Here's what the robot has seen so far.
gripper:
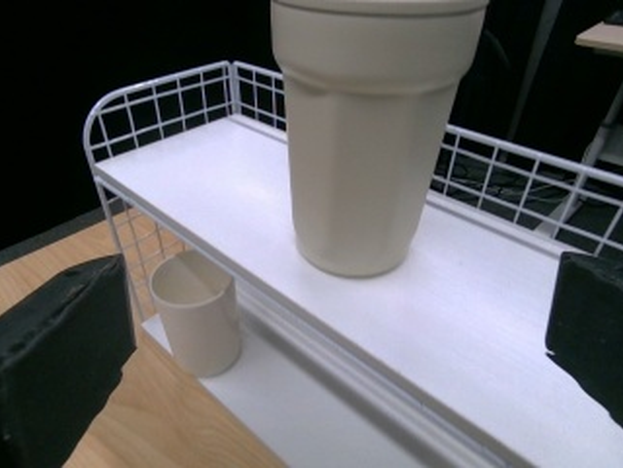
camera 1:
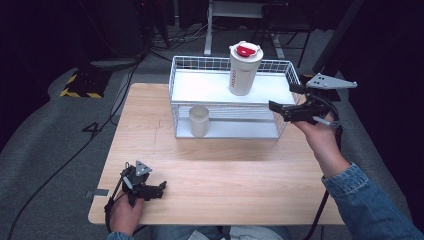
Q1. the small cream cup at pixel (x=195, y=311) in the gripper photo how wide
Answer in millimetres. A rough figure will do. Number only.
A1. 63

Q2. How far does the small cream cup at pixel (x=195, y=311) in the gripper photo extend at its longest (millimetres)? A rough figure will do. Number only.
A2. 115

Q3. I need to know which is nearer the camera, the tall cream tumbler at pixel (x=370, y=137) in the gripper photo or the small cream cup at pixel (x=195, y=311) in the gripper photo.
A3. tall cream tumbler

